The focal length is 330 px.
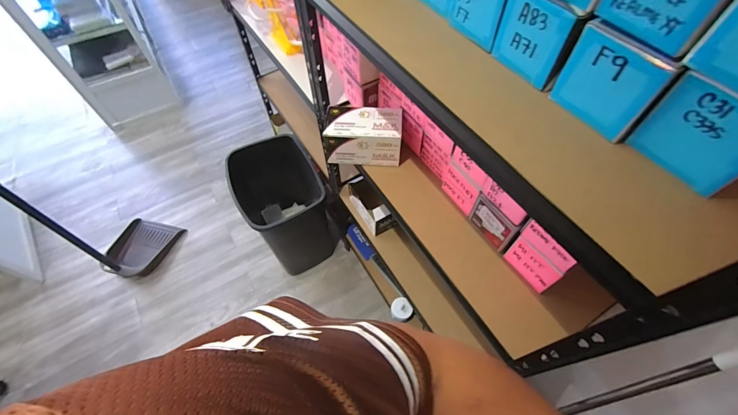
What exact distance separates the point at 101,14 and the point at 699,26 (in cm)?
222.0

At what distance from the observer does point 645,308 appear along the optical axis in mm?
294

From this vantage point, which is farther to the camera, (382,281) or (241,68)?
(241,68)

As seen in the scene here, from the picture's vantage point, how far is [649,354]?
779mm

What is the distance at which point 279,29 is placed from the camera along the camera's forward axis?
103.4cm

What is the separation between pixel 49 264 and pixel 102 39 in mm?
1153

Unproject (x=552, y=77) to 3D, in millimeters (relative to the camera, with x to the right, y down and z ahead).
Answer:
(222, -157, 402)

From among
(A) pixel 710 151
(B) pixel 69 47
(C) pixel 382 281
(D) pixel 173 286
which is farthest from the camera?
(B) pixel 69 47

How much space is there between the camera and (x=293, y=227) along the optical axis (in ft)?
4.581

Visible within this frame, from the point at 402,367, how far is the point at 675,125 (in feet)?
1.143

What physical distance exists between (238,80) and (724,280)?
97.64 inches

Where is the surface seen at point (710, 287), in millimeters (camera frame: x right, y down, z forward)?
(246, 58, 240)

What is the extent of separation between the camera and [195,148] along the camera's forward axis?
191.7cm

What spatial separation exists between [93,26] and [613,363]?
2.469m

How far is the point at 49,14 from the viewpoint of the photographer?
1679 mm

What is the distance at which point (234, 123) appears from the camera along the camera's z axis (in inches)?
80.62

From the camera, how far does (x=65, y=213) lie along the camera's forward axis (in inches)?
66.15

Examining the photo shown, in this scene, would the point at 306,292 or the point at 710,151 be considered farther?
the point at 306,292

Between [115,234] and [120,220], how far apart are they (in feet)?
0.317

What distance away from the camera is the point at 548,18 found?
0.372m

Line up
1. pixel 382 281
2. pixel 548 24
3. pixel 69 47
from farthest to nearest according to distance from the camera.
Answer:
pixel 69 47 > pixel 382 281 > pixel 548 24

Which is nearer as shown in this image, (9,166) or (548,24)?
(548,24)

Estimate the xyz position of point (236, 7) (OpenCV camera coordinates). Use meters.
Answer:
(-0.487, -0.737, 1.224)
